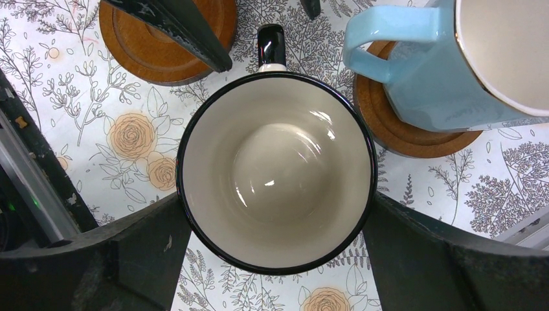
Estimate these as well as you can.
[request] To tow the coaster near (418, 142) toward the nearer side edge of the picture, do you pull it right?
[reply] yes
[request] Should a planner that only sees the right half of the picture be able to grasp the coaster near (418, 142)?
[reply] yes
